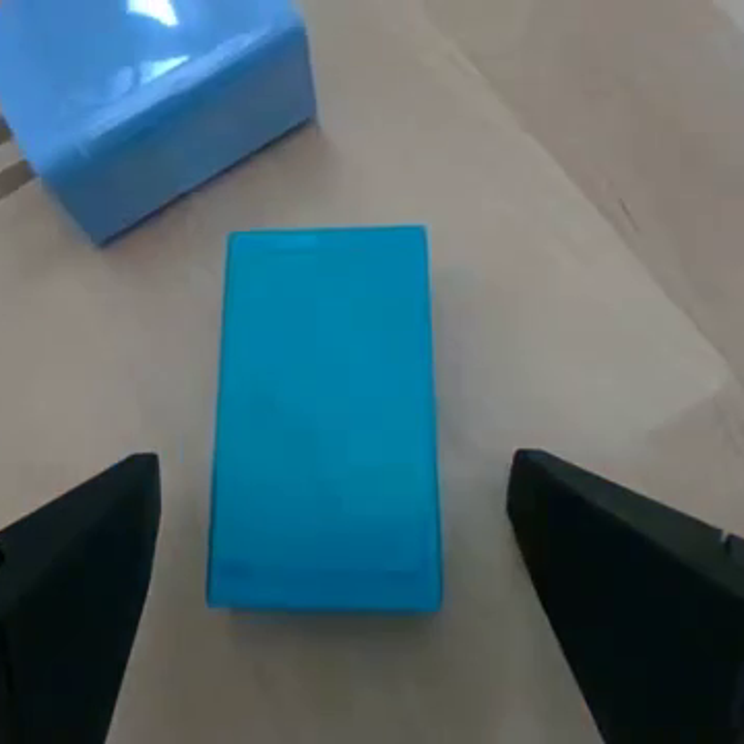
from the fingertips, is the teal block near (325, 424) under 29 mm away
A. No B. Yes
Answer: B
